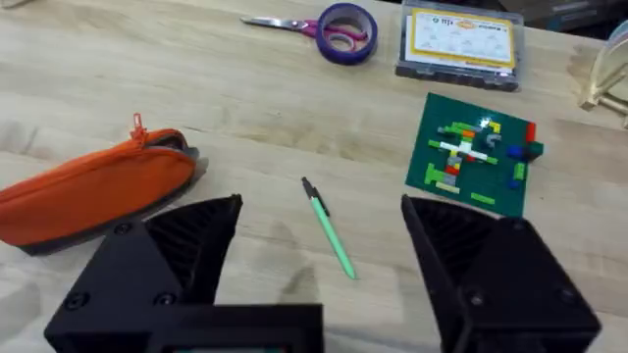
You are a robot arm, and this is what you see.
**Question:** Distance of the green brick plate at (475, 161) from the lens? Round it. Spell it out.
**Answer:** fifty centimetres

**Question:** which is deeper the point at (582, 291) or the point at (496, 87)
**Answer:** the point at (496, 87)

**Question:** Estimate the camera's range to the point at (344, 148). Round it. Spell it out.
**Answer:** fifty-two centimetres

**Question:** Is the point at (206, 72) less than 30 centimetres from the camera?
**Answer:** no

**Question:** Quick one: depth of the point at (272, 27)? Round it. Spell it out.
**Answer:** sixty centimetres

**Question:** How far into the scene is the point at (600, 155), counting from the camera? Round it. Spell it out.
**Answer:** fifty-three centimetres

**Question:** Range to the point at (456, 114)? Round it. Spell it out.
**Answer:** fifty-four centimetres

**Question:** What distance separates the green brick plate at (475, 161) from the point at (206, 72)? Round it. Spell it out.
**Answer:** forty-two centimetres

